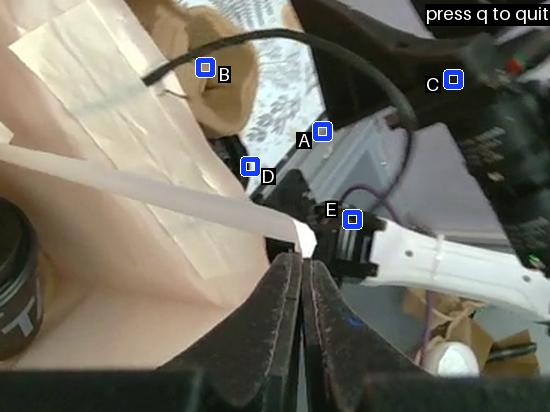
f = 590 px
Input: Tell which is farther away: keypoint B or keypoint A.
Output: Keypoint A, I'd say.
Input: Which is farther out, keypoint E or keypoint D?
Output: Keypoint D is more distant.
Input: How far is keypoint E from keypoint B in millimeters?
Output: Looks like 205 millimeters.
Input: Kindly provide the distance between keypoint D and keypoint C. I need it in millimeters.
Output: I'd say 414 millimeters.
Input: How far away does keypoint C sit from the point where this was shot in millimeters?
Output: Around 266 millimeters.
